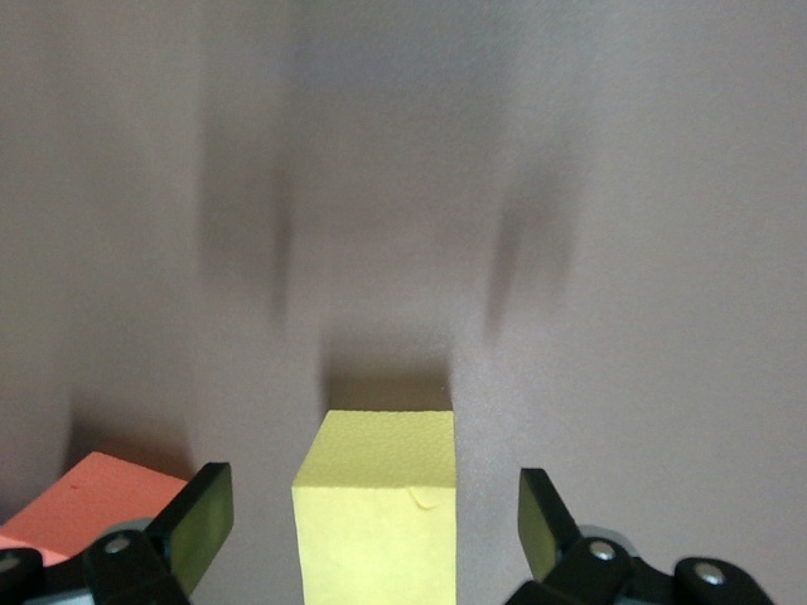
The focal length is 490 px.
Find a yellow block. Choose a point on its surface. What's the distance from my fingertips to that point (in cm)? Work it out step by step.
Where the fingertips would meet: pixel (376, 492), depth ≈ 16.4 cm
Yellow block: pixel (376, 504), depth ≈ 17.4 cm
Ahead = object depth - fingertip depth = 17.4 - 16.4 = 1.0 cm
Right of the fingertips ≈ -0.1 cm
Down from the fingertips ≈ 0.8 cm
Straight-line distance = sqrt(ahead^2 + right^2 + down^2) = sqrt(1.0^2 + (-0.1)^2 + 0.8^2) = 1.3 cm
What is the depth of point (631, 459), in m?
0.226
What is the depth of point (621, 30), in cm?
18.2
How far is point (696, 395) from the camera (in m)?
0.216
